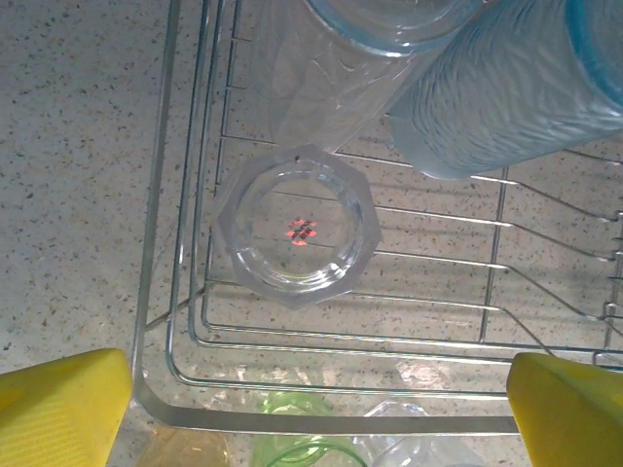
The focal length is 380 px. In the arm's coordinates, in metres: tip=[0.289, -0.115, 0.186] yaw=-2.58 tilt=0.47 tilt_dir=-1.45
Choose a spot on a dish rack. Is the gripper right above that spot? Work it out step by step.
Dish rack: at (500, 267)
Going straight down, the gripper lands at: (284, 308)
Gap right in the picture ≈ 0.183 m
Gap up in the picture ≈ -0.003 m
Picture right, in the arm's axes = (cos(yaw), sin(yaw)) = (cos(-2.58), sin(-2.58)) = (-0.846, -0.533)
Picture up, in the arm's axes = (-sin(yaw), cos(yaw)) = (0.533, -0.846)
Move = gap right × picture right + gap up × picture up = 0.183 × (-0.846, -0.533) + (-0.003) × (0.533, -0.846) = (-0.156, -0.095) m
Target = tip + move = (0.289, -0.115) + (-0.156, -0.095) = (0.133, -0.210) m
Distance to move = √((-0.156)² + (-0.095)²) = 0.183 m
Lined up (within 0.02 m)? 0.183 ≥ 0.02, so no
